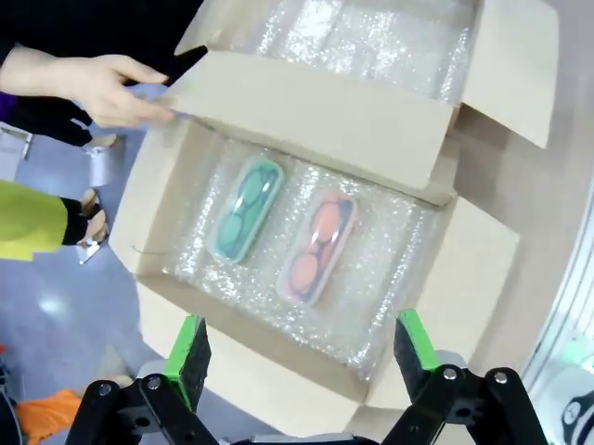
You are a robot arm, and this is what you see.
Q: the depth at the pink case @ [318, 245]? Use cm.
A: about 46.5 cm
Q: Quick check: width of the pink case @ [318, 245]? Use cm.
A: about 6.4 cm
